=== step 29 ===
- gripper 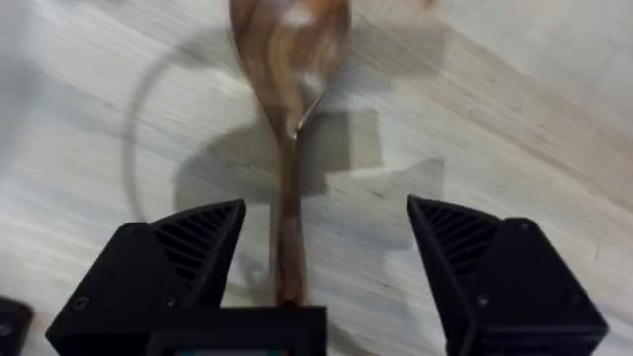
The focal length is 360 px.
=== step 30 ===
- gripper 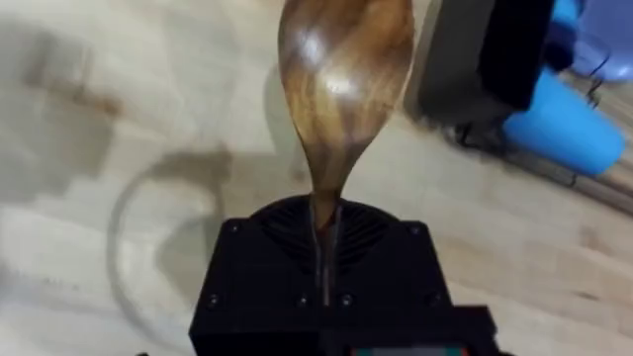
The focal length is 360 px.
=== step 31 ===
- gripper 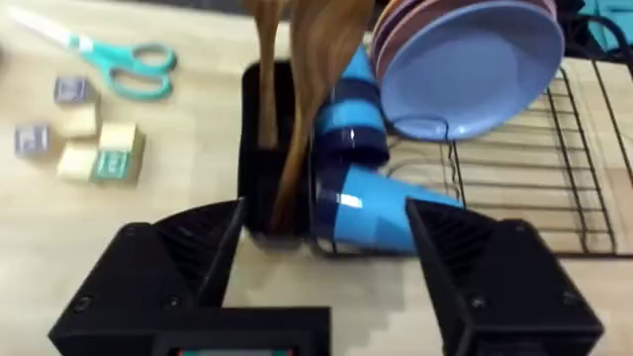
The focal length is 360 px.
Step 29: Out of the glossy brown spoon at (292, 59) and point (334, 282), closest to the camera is the glossy brown spoon at (292, 59).
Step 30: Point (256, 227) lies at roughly one hundred fifty millimetres from the camera.
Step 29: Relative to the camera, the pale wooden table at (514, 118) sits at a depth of two hundred fifty-five millimetres.
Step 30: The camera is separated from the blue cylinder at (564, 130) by three hundred twenty-three millimetres.
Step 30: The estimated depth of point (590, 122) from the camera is three hundred twenty-five millimetres.
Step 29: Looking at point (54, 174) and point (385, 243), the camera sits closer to point (54, 174).
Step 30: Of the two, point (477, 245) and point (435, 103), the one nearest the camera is point (435, 103).
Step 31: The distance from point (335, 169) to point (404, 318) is one hundred eighty millimetres.
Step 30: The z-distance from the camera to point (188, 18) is three hundred nineteen millimetres.
